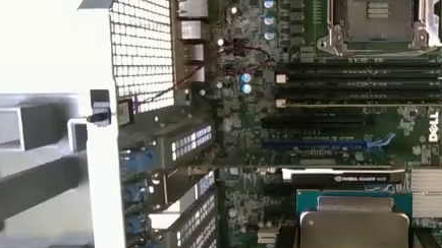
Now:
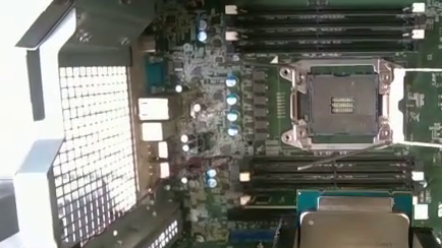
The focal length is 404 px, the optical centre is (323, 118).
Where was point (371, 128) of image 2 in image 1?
[406, 34]
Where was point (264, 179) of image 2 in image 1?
[299, 86]
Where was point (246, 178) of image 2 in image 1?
[283, 80]
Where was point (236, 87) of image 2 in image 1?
out of view
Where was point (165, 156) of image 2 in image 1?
[201, 59]
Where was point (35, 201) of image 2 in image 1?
[95, 38]
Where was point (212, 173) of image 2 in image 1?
[247, 77]
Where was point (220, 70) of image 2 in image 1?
out of view
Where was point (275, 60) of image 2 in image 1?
out of view
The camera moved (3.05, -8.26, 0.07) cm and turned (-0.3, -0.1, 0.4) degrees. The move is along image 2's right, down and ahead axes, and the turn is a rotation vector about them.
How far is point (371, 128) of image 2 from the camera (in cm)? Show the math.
Match in image 1: (406, 34)
Lens distortion: small
Corrected for the turn = (406, 34) rotated by (0.3, 0.1, -0.4) degrees = (406, 31)
Shift in y = 31 - 128 = -97 px
Pixels from centre = 31 - 118 = -87 px
Depth = (focal length * move down - pixels from centre * move ahead) / shift = (404 * (-8.26) - (-87) * 0.07) / (-97) = (-3337.04 - (-6.09)) / (-97) = -3330.95 / (-97) = 34.3 cm
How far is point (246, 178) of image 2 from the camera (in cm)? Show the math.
Match in image 1: (283, 80)
Lens distortion: small
Corrected for the turn = (283, 80) rotated by (0.3, 0.1, -0.4) degrees = (283, 78)
Shift in y = 78 - 178 = -100 px
Pixels from centre = 78 - 118 = -40 px
Depth = (focal length * move down - pixels from centre * move ahead) / shift = (404 * (-8.26) - (-40) * 0.07) / (-100) = (-3337.04 - (-2.8)) / (-100) = -3334.24 / (-100) = 33.3 cm
